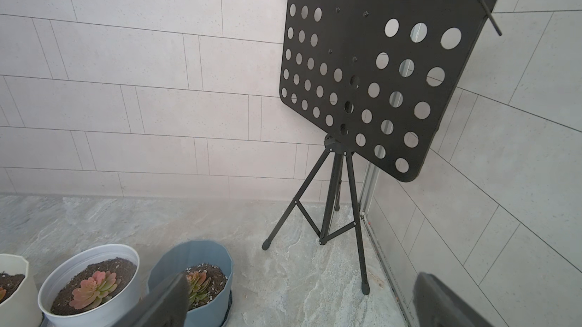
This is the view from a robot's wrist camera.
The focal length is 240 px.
How much does the wrist need to advance for the fingertips to be even with the blue pot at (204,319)? I need it in inches. A rough figure will do. Format: JSON Answer: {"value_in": 7}
which way to nudge the arm for the blue pot, left or right
Format: JSON Answer: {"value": "left"}
To point the jaws dead-on at the black music stand at (383,25), how much should they move horizontally and vertically in the tool frame? I need it in inches. A rough figure will do. Format: JSON Positive means right and down. Answer: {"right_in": 5, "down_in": -3}
Tell me whether the blue pot is above or below the gripper axis in the wrist view, and how far. I need it in inches. A rough figure will do. Format: JSON Count down as positive. Answer: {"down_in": 13}
